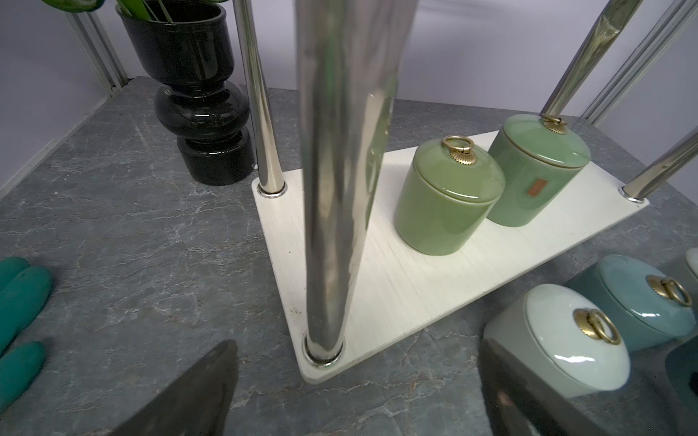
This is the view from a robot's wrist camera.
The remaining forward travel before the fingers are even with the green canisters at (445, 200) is 105 mm.
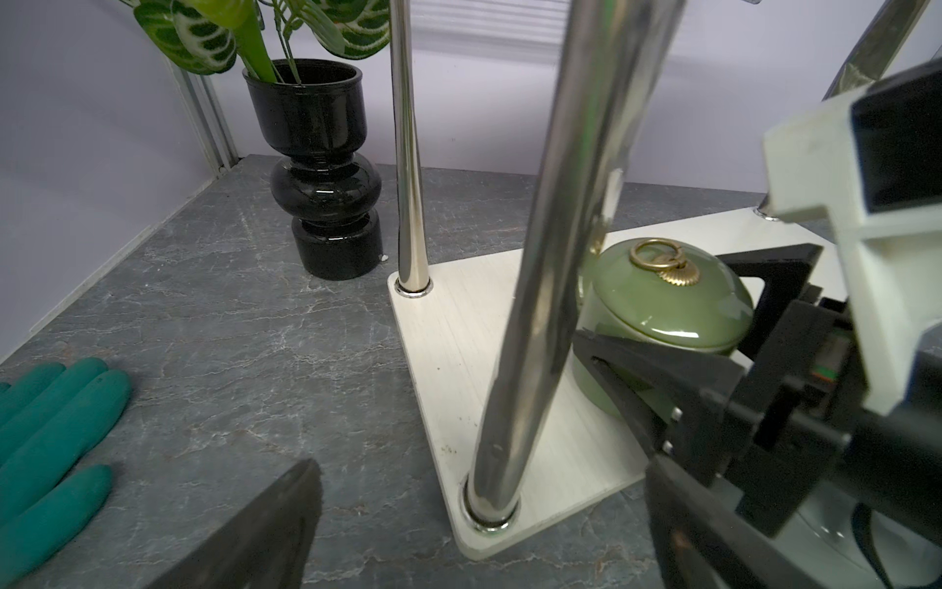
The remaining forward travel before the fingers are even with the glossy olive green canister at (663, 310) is 68 mm.
